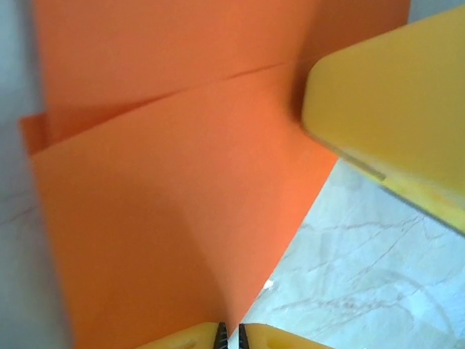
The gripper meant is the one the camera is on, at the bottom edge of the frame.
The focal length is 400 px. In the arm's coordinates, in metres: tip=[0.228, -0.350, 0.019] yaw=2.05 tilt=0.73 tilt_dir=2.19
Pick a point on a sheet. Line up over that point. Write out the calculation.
Sheet: at (173, 182)
Spot straight below the gripper: (226, 339)
Offset right in the image: about -0.013 m
Offset up in the image: about 0.043 m
Image right, in the arm's axes = (cos(yaw), sin(yaw)) = (cos(2.05), sin(2.05)) = (-0.461, 0.887)
Image up, in the arm's axes = (-sin(yaw), cos(yaw)) = (-0.887, -0.461)
Move = offset right * image right + offset up * image up = -0.013 * (-0.461, 0.887) + 0.043 * (-0.887, -0.461) = (-0.032, -0.031) m
New position = tip + move = (0.228, -0.350) + (-0.032, -0.031) = (0.196, -0.381) m
Distance to move = sqrt((-0.032)^2 + (-0.031)^2) = 0.045 m
Lined up before the move (within 0.02 m)? 0.045 >= 0.02, so no
